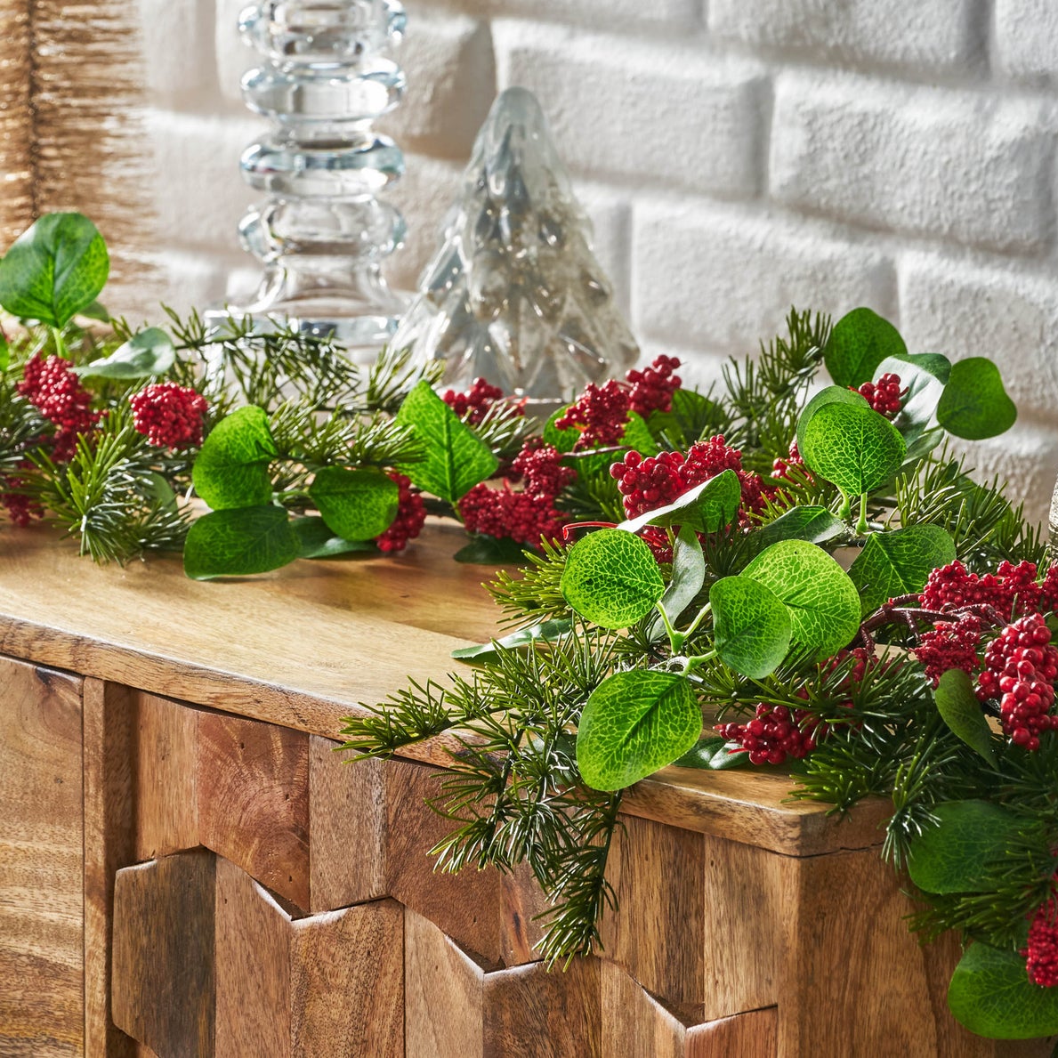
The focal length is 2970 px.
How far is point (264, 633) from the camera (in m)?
1.277
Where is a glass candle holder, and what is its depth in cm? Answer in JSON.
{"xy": [324, 66], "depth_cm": 157.8}
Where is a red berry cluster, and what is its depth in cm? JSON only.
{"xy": [1037, 593], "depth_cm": 114.2}
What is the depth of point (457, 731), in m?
1.162
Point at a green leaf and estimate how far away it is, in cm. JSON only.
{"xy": [1010, 997], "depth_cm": 108.0}
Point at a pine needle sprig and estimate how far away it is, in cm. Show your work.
Position in the image: (774, 388)
Opposite edges: (746, 465), (811, 311)
Size in the image = sqrt((811 - 746)**2 + (465 - 311)**2) = 167 px
Actual size ~ 8.0 cm
Distance = focal length * actual size / size in the image = 2970 * 8.0 / 167 = 142.3 cm
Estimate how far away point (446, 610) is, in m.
1.329
